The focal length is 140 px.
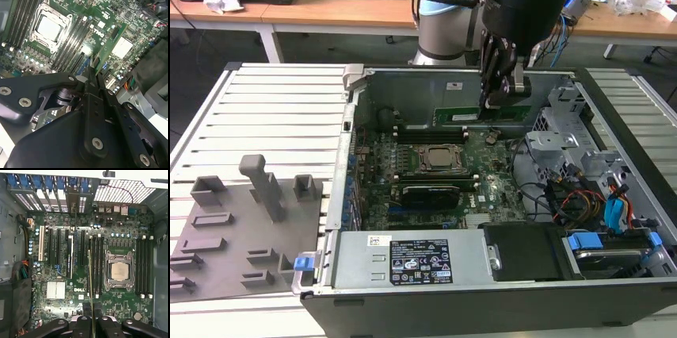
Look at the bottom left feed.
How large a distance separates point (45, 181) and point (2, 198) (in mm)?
78

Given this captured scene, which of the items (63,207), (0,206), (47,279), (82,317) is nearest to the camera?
(82,317)

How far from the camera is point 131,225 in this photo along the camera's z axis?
0.37m

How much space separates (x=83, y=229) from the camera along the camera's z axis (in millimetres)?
359

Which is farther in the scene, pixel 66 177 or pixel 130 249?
pixel 130 249

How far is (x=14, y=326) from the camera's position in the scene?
0.797ft

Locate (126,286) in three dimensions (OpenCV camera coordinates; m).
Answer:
(0.107, 0.084, 0.352)

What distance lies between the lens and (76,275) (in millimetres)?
352

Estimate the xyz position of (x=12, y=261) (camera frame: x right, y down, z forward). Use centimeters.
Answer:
(-14.7, 1.5, 28.3)

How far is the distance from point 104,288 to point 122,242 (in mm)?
127

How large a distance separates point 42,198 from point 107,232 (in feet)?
0.58

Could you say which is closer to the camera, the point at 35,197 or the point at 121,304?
the point at 35,197

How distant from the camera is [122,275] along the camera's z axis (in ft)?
1.15

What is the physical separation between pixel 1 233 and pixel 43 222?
131mm

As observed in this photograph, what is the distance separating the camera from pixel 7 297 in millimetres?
220

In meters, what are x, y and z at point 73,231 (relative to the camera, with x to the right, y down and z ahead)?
(-0.021, -0.048, 0.300)

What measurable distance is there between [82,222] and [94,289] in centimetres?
17.3

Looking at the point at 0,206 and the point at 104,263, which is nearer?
the point at 0,206

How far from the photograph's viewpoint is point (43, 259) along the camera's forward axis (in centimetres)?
34.7

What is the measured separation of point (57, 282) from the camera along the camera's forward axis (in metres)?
0.34

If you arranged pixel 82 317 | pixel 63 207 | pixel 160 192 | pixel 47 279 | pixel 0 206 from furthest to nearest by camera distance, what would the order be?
pixel 47 279, pixel 63 207, pixel 160 192, pixel 0 206, pixel 82 317

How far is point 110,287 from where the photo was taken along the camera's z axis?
0.35m

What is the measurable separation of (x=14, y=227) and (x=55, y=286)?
16.2cm
